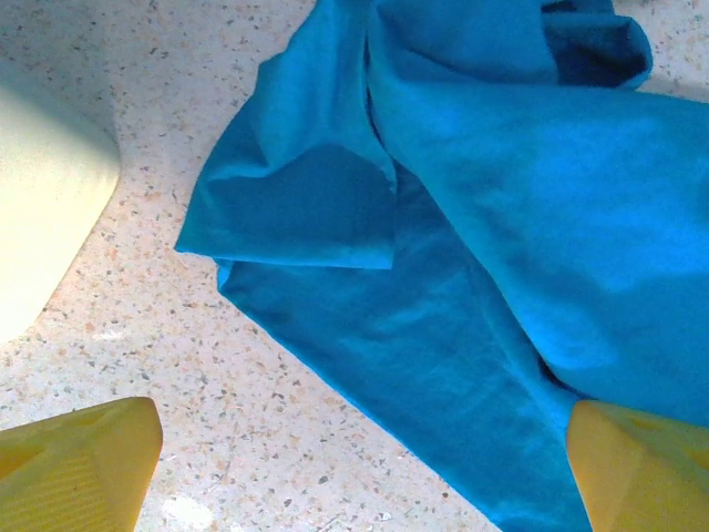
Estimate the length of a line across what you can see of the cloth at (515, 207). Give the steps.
Actual size: about 20.2 cm
Endpoints: (353, 402), (650, 48)
Size in the image = sqrt((650 - 353)^2 + (402 - 48)^2) = 462 px
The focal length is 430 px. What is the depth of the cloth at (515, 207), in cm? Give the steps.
Depth = focal length * actual size / size in the image = 430 * 20.2 / 462 = 18.8 cm
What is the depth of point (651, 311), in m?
0.166
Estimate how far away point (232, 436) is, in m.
0.195
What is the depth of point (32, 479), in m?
0.061
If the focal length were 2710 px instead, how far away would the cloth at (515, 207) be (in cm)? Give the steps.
Depth = focal length * actual size / size in the image = 2710 * 20.2 / 462 = 118.5 cm
